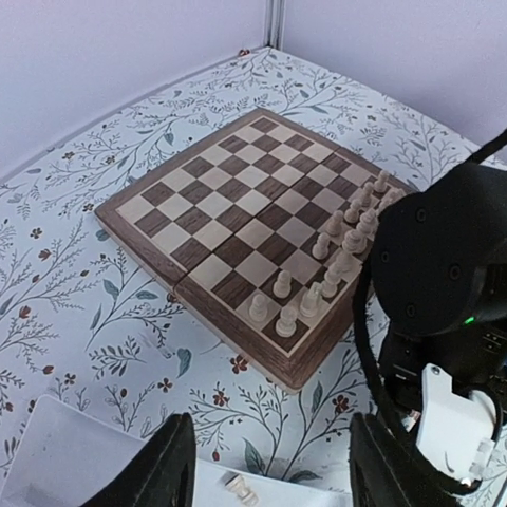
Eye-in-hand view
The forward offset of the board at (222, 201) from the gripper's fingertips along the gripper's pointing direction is 0.308 meters.
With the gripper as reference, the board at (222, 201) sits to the left.
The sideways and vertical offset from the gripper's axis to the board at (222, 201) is 0.055 meters to the left and 0.033 meters down.
